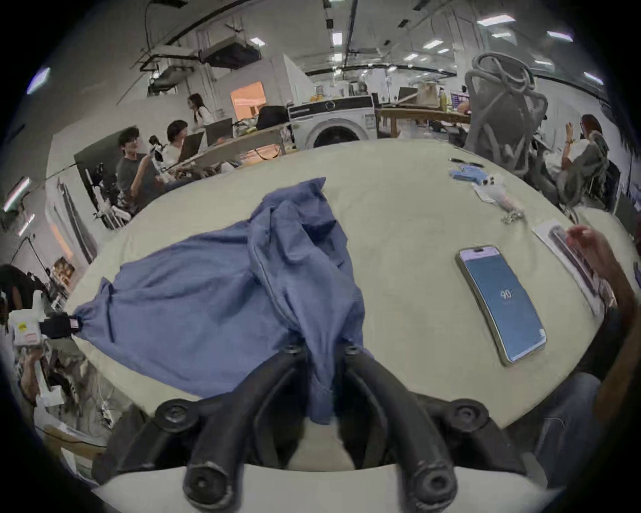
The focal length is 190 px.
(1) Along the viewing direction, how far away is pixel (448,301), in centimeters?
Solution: 16.4 cm
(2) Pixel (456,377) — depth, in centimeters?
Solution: 11.0 cm
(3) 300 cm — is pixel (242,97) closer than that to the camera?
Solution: no
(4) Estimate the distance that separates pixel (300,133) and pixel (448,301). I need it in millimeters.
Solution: 1384 mm
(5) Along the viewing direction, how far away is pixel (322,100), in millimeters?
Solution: 988 mm
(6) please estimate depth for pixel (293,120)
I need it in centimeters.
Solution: 108.7 cm
